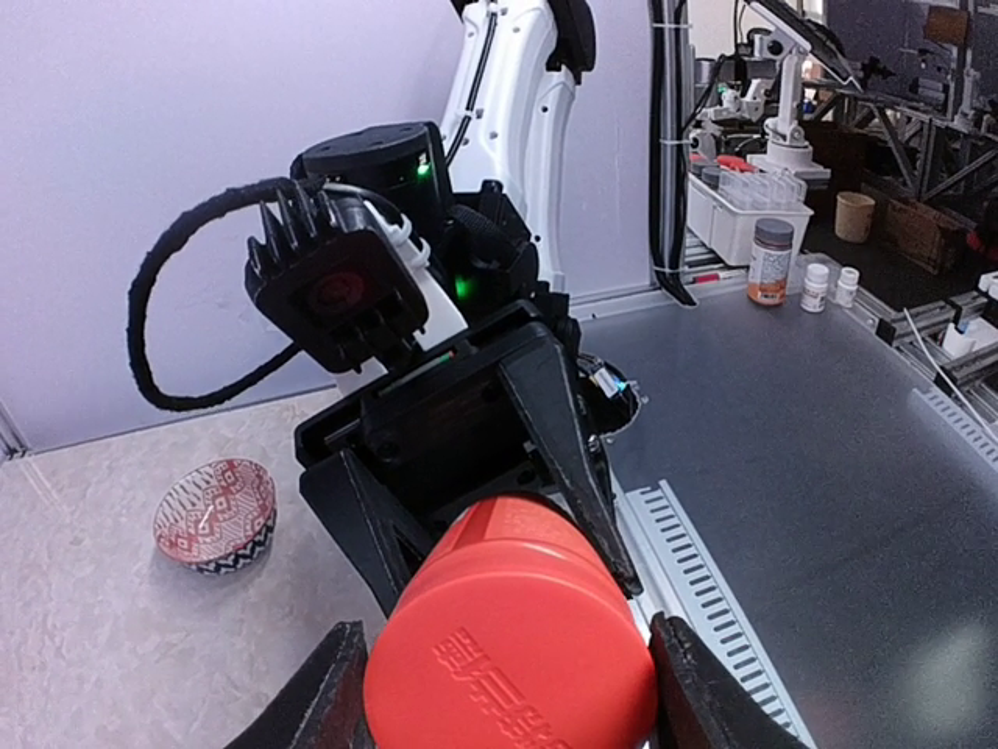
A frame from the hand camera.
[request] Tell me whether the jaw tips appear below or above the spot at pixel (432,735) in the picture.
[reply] above
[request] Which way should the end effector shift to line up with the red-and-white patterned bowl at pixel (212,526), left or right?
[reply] left
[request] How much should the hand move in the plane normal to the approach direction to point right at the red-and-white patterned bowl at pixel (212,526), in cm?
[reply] left: 26.2, down: 23.1
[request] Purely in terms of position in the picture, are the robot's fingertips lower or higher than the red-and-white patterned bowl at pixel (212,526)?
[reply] lower
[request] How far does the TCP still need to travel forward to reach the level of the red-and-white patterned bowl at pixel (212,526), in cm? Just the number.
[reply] 27.6
